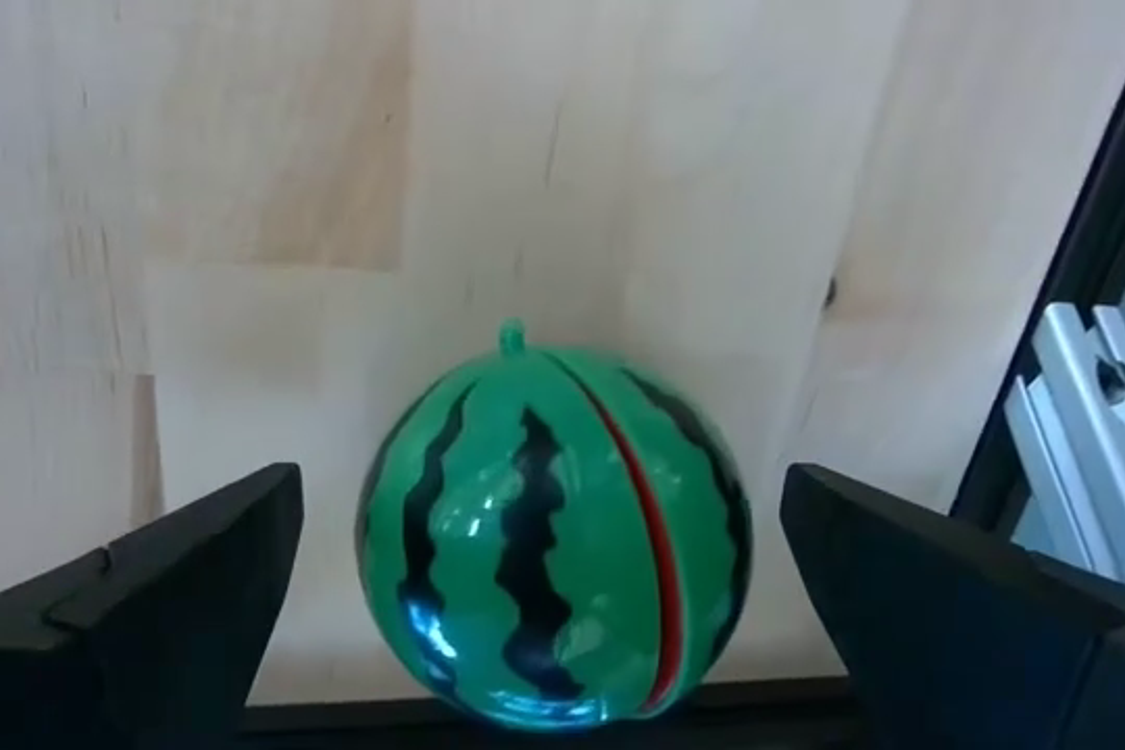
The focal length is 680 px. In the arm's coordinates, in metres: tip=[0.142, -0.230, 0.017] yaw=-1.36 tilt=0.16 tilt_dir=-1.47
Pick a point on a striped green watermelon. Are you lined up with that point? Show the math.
Striped green watermelon: pixel (551, 544)
Where the gripper would land: (559, 498)
Offset right in the image ≈ -0.005 m
Offset up in the image ≈ 0.003 m
Image right, in the arm's axes = (cos(yaw), sin(yaw)) = (cos(-1.36), sin(-1.36)) = (0.209, -0.978)
Image up, in the arm's axes = (-sin(yaw), cos(yaw)) = (0.978, 0.209)
Move = offset right * image right + offset up * image up = -0.005 * (0.209, -0.978) + 0.003 * (0.978, 0.209) = (0.002, 0.006) m
New position = tip + move = (0.142, -0.230) + (0.002, 0.006) = (0.144, -0.224) m
Distance to move = sqrt(0.002^2 + 0.006^2) = 0.006 m
Lined up (within 0.02 m)? 0.006 < 0.02, so yes
